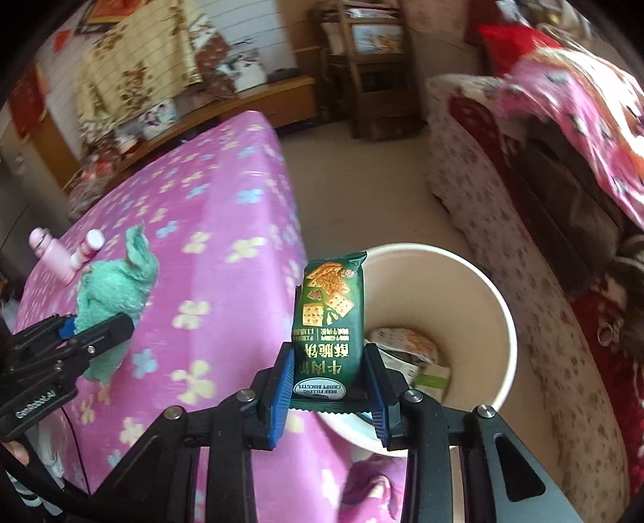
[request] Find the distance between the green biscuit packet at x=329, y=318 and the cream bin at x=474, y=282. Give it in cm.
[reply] 26.3 cm
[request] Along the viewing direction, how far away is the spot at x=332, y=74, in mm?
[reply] 1156 mm
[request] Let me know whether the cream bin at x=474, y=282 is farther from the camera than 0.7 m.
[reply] No
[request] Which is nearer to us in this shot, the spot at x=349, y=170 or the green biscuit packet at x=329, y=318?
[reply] The green biscuit packet at x=329, y=318
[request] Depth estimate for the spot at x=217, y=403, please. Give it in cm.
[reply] 17.4 cm
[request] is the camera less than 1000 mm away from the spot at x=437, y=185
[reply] Yes
